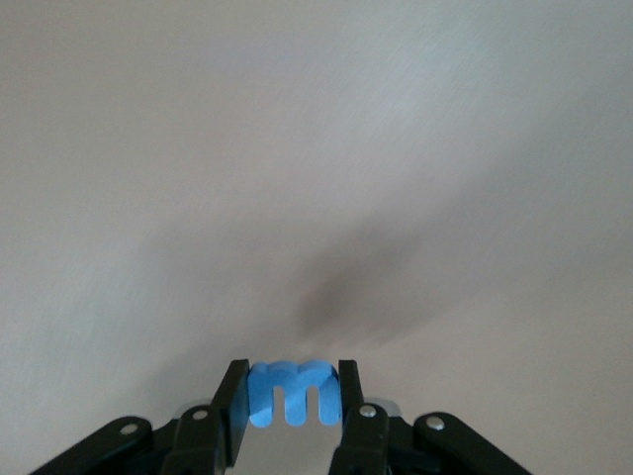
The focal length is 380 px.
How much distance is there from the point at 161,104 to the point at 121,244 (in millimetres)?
74

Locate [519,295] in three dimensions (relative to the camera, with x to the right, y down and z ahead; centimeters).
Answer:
(10.3, 2.9, 19.5)

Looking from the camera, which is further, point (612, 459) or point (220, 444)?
point (612, 459)

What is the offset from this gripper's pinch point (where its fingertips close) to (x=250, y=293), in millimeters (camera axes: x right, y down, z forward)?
(-24, -32, 34)

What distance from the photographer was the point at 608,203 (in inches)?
7.41

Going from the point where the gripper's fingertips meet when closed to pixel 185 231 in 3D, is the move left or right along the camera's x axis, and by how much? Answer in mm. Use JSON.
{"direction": "left", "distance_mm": 57}

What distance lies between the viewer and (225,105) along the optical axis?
0.608 feet

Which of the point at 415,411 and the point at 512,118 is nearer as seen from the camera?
the point at 512,118

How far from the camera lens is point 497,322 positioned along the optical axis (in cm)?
19.7

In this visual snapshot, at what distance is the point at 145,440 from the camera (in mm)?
106

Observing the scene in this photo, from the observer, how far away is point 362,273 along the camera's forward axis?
195mm

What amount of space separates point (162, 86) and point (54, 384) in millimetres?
169

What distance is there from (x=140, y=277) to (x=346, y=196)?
114 mm

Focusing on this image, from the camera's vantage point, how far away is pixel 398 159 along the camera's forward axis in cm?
18.7

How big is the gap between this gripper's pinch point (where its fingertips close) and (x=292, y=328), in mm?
38

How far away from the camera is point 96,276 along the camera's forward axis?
0.648 feet

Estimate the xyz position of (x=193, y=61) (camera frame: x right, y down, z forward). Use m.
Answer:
(-0.060, -0.085, 0.183)

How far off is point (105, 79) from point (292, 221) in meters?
0.11

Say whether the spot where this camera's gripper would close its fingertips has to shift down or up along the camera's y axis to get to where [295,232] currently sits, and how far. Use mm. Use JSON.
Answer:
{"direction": "up", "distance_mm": 63}

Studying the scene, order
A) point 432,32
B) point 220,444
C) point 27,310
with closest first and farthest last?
point 220,444, point 432,32, point 27,310

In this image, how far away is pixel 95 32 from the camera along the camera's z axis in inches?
7.14

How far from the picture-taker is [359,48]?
0.18 meters

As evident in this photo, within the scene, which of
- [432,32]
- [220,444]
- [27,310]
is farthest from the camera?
[27,310]

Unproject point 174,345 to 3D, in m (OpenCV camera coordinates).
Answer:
(-0.076, 0.057, 0.202)

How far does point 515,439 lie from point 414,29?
8.61 inches

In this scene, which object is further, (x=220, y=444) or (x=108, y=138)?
(x=108, y=138)

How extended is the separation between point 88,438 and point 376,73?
0.18m
